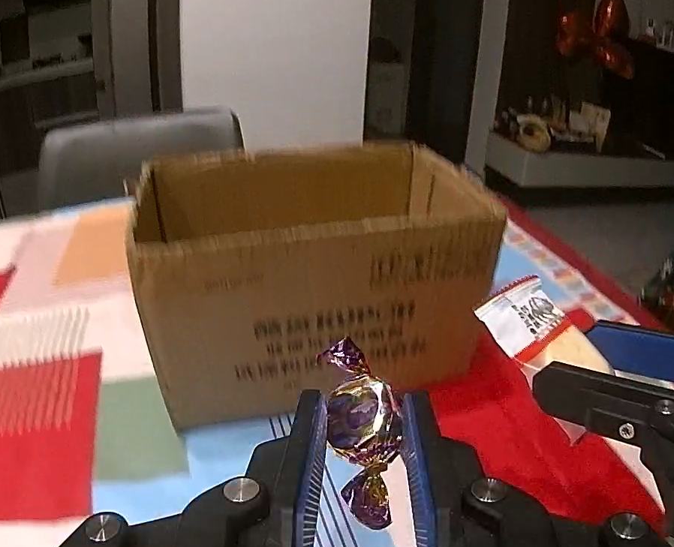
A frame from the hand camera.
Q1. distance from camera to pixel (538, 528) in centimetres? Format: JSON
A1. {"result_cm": 6.5}

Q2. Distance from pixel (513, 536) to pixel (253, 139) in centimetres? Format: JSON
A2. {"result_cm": 148.7}

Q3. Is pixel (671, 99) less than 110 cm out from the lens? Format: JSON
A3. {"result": false}

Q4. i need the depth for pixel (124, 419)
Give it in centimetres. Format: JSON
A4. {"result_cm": 31.4}

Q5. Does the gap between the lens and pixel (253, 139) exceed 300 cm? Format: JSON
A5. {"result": false}

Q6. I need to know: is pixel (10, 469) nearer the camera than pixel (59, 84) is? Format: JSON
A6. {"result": true}

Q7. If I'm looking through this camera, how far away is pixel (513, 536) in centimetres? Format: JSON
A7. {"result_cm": 6.4}

